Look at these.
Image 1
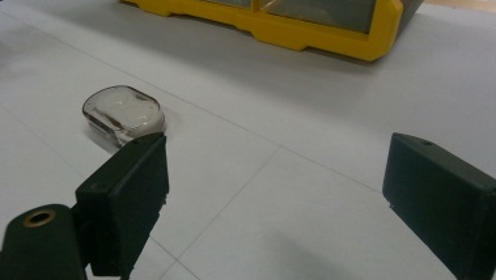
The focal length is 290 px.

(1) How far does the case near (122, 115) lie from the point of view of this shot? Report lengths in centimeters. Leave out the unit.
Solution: 19.6
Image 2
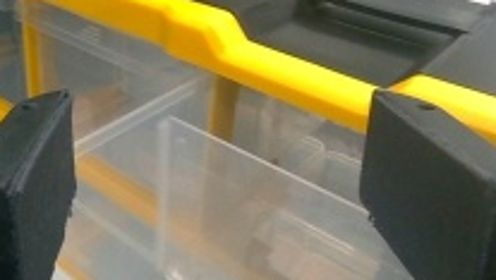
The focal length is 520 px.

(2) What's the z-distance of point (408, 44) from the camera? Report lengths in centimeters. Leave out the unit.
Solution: 20.2
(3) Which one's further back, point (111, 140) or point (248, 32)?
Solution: point (248, 32)
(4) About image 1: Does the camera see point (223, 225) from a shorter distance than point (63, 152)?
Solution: yes
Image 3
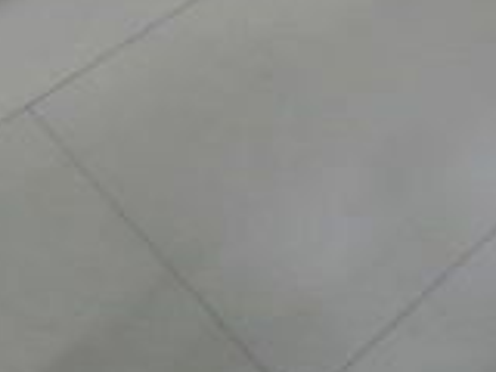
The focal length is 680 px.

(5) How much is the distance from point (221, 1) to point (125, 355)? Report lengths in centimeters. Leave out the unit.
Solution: 9.6
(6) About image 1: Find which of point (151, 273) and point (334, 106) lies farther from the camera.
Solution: point (334, 106)
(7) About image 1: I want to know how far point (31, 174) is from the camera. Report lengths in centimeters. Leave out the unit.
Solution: 18.7
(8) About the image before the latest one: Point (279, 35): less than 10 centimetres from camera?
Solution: no
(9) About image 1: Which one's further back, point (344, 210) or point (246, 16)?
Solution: point (246, 16)
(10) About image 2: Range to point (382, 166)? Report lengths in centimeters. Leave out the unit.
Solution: 10.1
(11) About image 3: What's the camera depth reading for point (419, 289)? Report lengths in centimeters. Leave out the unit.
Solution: 13.7
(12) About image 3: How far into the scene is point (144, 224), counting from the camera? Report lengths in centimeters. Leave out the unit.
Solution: 14.3
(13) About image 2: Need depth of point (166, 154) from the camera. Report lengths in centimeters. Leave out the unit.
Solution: 17.6
